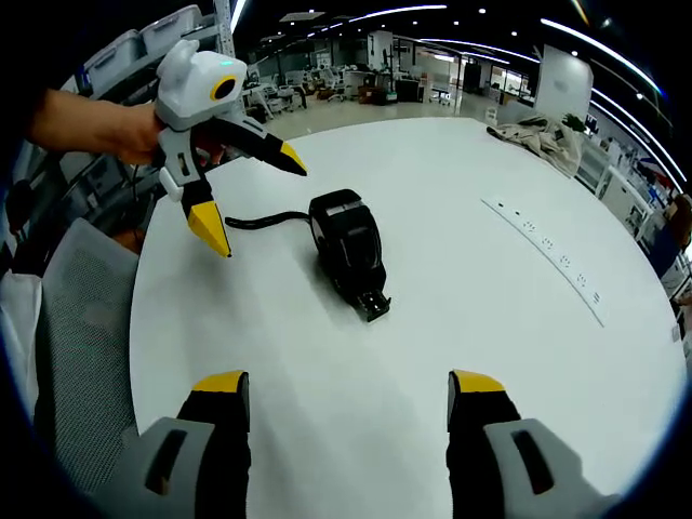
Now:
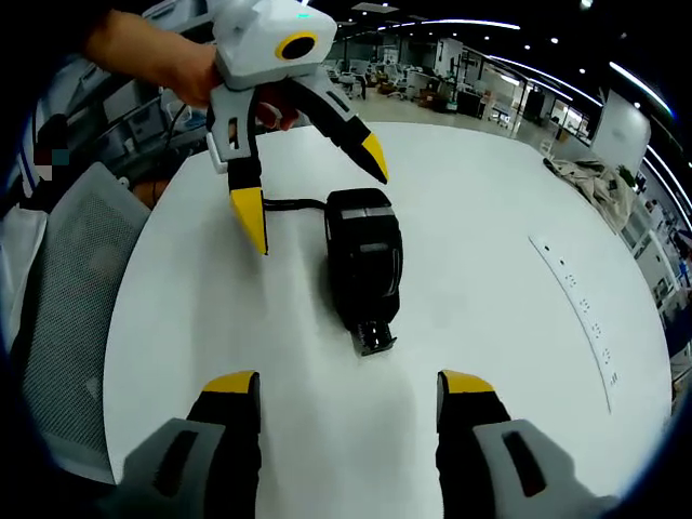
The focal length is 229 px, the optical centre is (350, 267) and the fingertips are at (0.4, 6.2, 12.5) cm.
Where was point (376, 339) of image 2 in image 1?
[375, 305]
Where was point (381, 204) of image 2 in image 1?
[354, 199]
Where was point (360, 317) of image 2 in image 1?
[358, 291]
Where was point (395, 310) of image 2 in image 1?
[383, 279]
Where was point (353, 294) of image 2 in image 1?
[348, 272]
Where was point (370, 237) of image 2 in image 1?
[352, 225]
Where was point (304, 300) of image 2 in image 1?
[307, 292]
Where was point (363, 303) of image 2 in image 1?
[358, 279]
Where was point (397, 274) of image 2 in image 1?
[378, 248]
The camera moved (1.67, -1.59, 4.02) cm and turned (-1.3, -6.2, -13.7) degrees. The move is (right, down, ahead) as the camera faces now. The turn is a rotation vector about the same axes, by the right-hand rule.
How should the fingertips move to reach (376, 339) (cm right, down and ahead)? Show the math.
In image 1: (375, 305)
Lens distortion: too large to triangulate
Estimated depth ≈ 15.8 cm
Right of the camera ≈ 1.8 cm
Down from the camera ≈ 5.2 cm
From the fingertips = (right, down, depth) - fingertips = (1.8, 5.2, 15.8) - (0.4, 6.2, 12.5) = (1.4, -1.0, 3.3) cm
Is that point where the fingertips would close? no
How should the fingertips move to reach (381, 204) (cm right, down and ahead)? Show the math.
In image 1: (354, 199)
Lens distortion: small
Corrected for the turn = (354, 199) rotated by (1.3, 6.2, 13.7) degrees = (396, 198)
Shift in x = 396 - 381 = 15 px
Pixels from centre = 396 - 350 = 46 px
Depth = (focal length × move right - pixels from centre × move ahead) / shift = (229 × 1.67 - 46 × 4.02) / 15 = (382.43 - 184.92) / 15 = 197.51 / 15 = 13.2 cm
Right of the camera = (x - centre x) × depth / focal length = (381 - 350) × 13.2 / 229 = 1.8 cm
Down from the camera = (y - centre y) × depth / focal length = (204 - 267) × 13.2 / 229 = -3.6 cm
From the fingertips = (right, down, depth) - fingertips = (1.8, -3.6, 13.2) - (0.4, 6.2, 12.5) = (1.4, -9.8, 0.7) cm
Is that point where the fingertips would close? no
